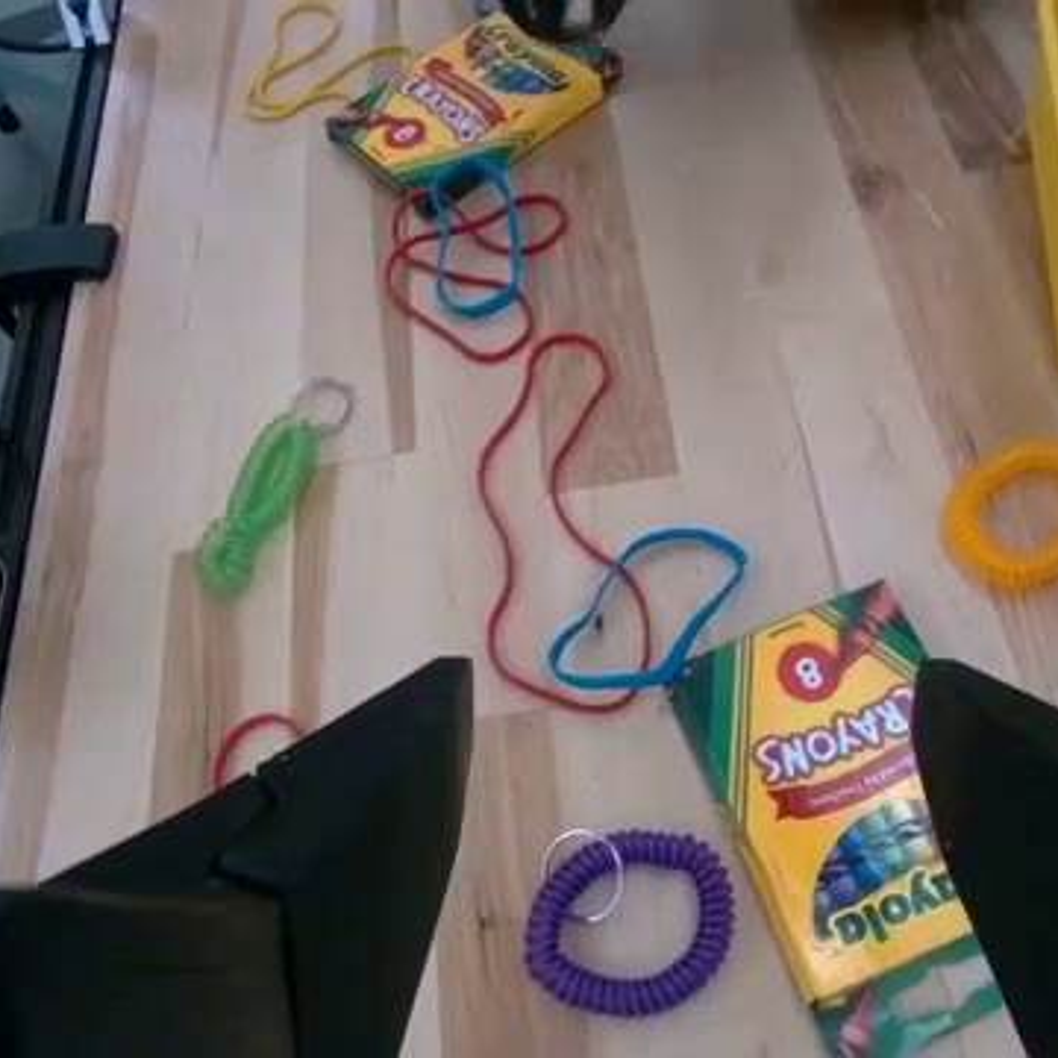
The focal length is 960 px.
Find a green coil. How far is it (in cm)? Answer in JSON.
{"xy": [286, 454], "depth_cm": 33.8}
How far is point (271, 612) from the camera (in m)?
0.317
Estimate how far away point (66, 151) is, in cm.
43.7
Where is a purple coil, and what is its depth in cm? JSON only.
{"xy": [598, 994], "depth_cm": 24.8}
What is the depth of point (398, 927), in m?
0.081
